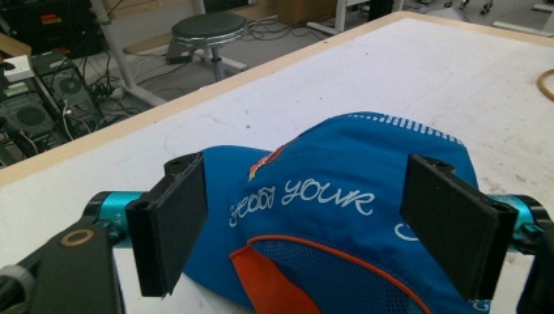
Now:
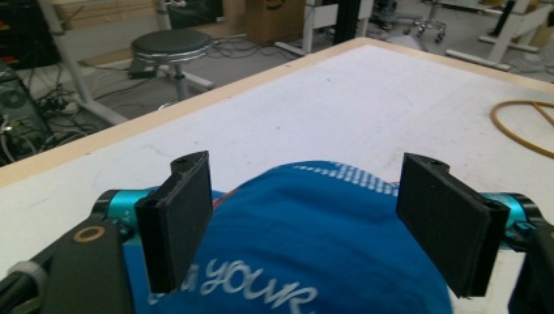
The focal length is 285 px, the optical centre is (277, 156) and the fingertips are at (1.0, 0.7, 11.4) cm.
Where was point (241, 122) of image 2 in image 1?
[285, 94]
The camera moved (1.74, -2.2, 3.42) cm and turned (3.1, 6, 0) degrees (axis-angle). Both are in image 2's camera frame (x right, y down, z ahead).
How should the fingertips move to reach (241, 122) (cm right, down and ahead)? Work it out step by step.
Same point in image 1: (285, 94)
Lens distortion: small, but the point shifts too little to triangulate reliably
Estimated depth ≈ 37.2 cm
Right of the camera = (x - centre x) · depth / focal length = (241 - 277) · 37.2 / 285 = -4.7 cm
Down from the camera = (y - centre y) · depth / focal length = (122 - 156) · 37.2 / 285 = -4.4 cm
Offset = (right, down, depth) - fingertips = (-4.7, -4.4, 37.2) - (1.0, 0.7, 11.4) = (-5.7, -5.1, 25.8) cm
Between the fingers? no
